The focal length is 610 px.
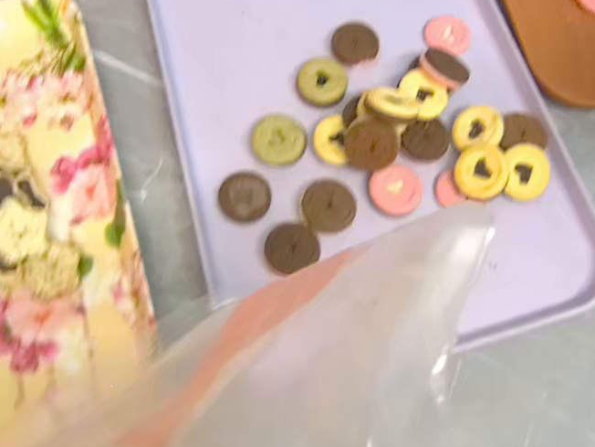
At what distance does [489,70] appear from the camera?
393mm

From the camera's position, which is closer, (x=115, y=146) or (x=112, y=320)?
(x=112, y=320)

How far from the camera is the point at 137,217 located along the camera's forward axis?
13.74 inches

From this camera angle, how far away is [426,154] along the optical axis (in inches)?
14.03

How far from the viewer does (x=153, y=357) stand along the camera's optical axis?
30.7 cm

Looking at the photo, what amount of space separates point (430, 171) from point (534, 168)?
60mm

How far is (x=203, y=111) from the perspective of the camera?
37.7cm

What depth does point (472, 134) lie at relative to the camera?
0.360m

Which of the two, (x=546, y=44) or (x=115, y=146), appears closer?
(x=115, y=146)

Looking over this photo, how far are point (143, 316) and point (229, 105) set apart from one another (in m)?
0.132

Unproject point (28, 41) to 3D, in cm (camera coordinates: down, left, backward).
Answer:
(-10.5, 16.4, -39.8)

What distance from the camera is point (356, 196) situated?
0.352 metres

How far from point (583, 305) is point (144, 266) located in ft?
0.777

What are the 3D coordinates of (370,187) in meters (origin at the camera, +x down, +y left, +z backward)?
(-0.019, -0.043, -0.349)

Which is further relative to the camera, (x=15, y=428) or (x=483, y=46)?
(x=483, y=46)

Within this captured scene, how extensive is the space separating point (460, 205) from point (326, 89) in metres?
0.105

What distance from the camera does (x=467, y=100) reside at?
0.383 m

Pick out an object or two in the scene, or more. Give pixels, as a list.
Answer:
- clear ziploc bag [277, 380]
